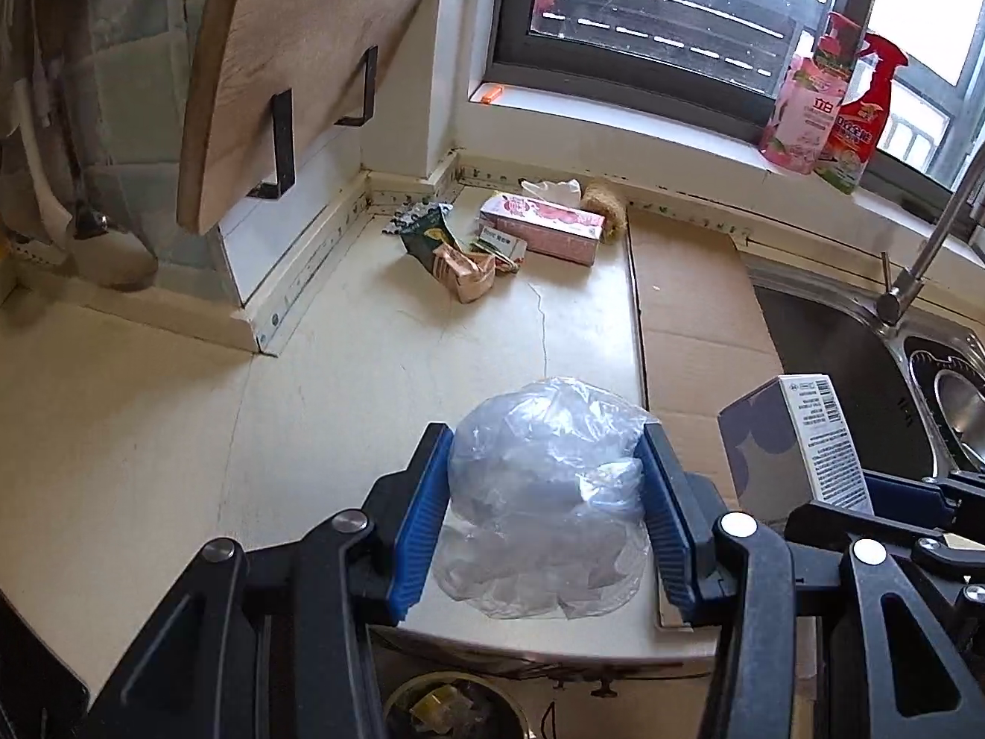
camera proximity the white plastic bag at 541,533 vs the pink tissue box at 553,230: white plastic bag
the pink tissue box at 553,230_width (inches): 2.1
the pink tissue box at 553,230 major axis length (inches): 4.9
